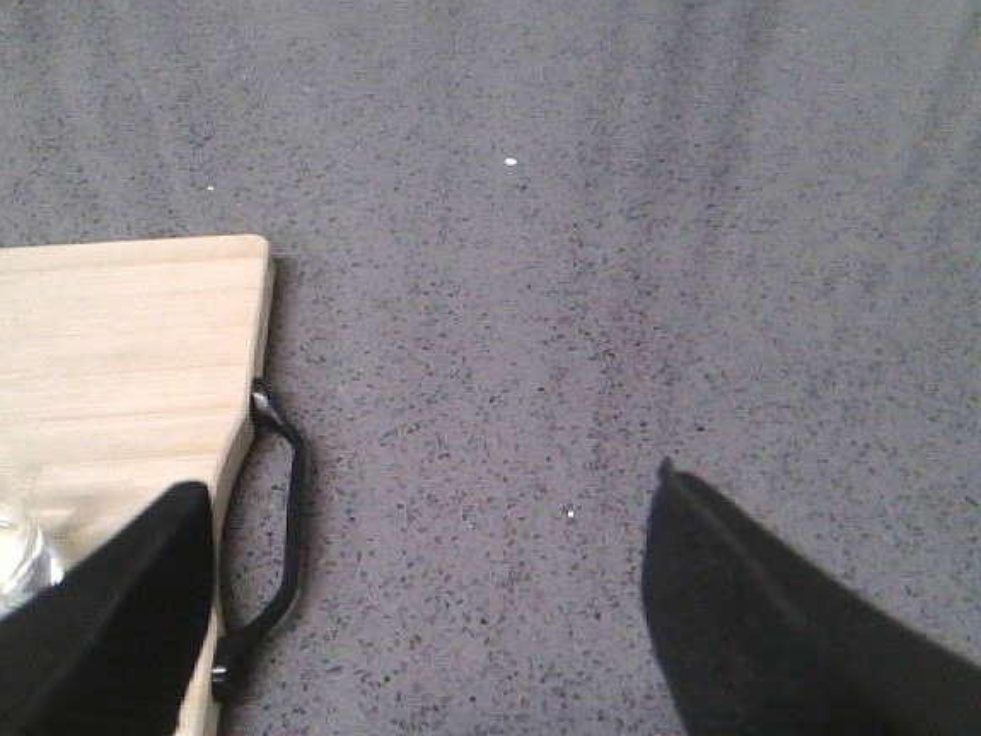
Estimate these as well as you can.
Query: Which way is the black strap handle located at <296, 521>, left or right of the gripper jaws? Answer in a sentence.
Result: The answer is left.
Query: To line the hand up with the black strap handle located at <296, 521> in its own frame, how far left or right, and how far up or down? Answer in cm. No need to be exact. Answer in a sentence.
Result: Shift 5 cm to the left and 9 cm down.
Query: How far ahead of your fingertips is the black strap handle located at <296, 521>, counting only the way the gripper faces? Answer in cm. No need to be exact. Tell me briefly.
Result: 14 cm along the approach axis.
